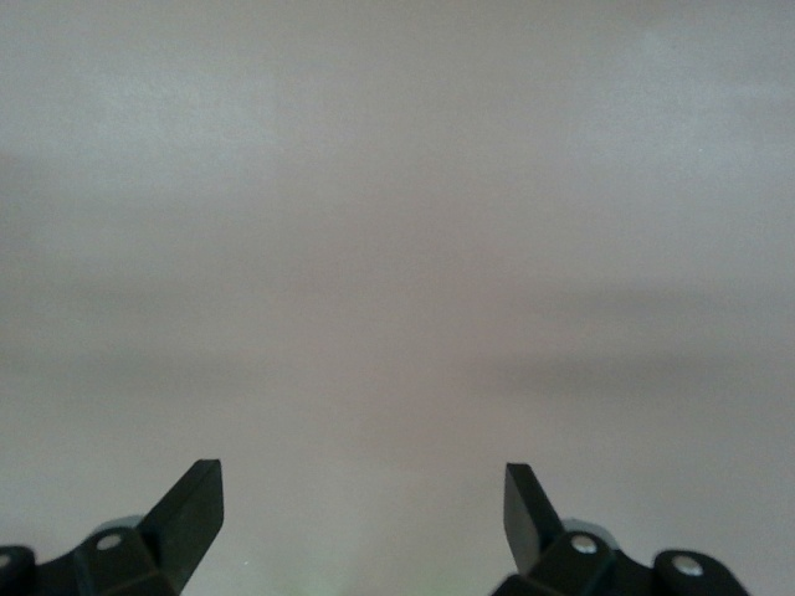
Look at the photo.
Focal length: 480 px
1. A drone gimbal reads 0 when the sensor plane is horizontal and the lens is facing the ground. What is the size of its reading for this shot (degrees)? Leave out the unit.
12
